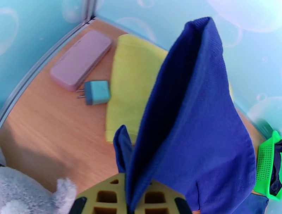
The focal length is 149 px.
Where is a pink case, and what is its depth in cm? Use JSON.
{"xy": [81, 60], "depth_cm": 28.7}
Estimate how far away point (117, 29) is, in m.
0.39
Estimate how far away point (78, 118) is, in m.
0.27
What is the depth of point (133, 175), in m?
0.06
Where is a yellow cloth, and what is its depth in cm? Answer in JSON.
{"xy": [134, 81], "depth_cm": 30.8}
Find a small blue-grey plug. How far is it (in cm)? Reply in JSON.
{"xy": [97, 92], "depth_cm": 27.3}
